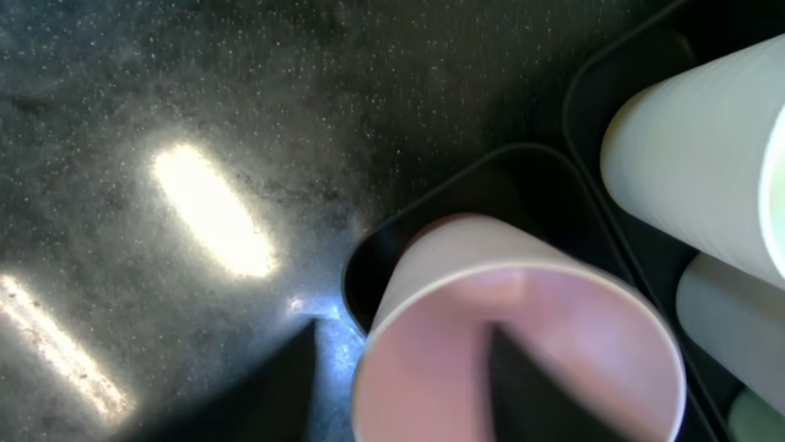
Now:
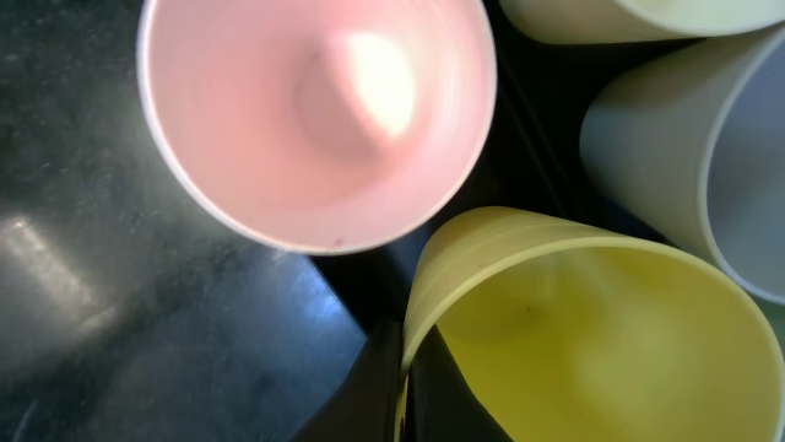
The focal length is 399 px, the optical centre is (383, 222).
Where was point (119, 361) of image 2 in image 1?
out of view
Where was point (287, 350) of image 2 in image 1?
out of view
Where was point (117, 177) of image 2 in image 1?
[234, 352]
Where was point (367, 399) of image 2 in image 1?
on the gripper
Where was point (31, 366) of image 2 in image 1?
out of view
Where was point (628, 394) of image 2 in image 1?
out of view
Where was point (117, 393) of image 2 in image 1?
out of view
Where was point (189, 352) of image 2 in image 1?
out of view
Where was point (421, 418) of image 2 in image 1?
on the gripper
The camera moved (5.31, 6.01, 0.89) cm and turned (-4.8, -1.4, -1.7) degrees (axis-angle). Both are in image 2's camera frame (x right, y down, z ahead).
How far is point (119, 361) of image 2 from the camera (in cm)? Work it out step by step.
In image 1: out of view, so can't triangulate
Depth by eye: about 19.1 cm
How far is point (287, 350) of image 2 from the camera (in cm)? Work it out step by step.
In image 1: out of view, so can't triangulate
Depth by eye: about 19.4 cm
